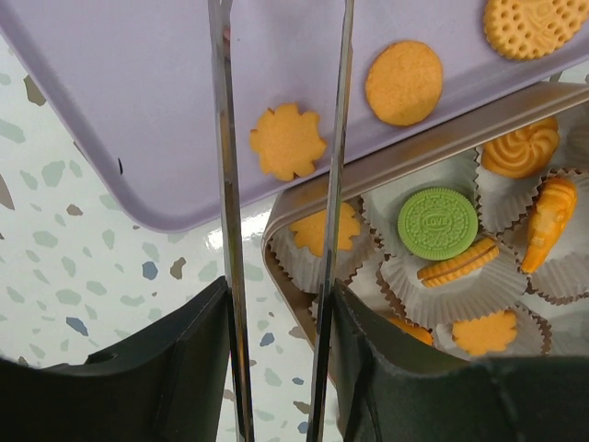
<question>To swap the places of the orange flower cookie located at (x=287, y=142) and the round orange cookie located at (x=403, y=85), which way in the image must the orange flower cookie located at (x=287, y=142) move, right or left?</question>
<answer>Right.</answer>
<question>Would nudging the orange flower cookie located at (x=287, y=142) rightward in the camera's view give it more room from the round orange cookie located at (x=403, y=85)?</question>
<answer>No.</answer>
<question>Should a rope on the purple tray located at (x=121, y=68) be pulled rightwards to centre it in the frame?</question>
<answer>Yes.</answer>
